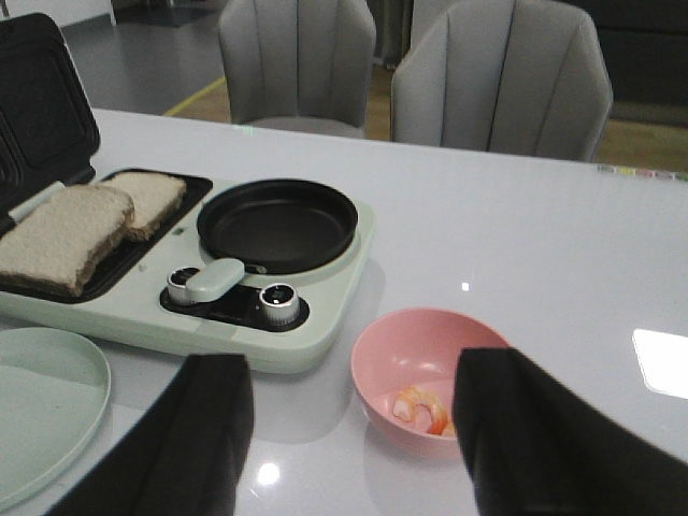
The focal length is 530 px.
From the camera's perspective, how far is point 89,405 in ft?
1.41

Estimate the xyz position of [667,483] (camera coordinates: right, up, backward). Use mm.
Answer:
(40, -29, -65)

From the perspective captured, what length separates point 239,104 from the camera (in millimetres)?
1710

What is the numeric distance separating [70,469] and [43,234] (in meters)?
0.22

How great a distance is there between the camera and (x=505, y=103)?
1255mm

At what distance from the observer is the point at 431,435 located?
35.1 cm

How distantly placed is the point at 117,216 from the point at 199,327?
6.43 inches

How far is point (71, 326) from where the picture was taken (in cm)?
46.8

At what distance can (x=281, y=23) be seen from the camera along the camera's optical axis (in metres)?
1.68

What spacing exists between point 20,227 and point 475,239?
49.7 centimetres

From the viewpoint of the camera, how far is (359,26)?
1589 millimetres

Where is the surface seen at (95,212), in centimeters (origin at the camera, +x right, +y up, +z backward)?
(-24.3, 3.3, -52.5)

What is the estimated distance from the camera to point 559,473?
76 mm

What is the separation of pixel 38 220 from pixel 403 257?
384 mm

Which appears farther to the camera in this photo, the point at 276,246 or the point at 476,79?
the point at 476,79

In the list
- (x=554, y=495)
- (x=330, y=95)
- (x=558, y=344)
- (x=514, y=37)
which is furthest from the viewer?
(x=330, y=95)

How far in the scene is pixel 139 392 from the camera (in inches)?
17.65

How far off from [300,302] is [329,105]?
142.0 cm

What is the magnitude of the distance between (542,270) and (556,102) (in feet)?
2.33

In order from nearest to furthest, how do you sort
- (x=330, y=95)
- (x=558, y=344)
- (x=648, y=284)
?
(x=558, y=344) → (x=648, y=284) → (x=330, y=95)

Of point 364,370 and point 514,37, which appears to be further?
point 514,37

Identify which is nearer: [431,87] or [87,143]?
[87,143]

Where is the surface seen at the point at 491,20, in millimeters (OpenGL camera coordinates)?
(345, 515, -1222)
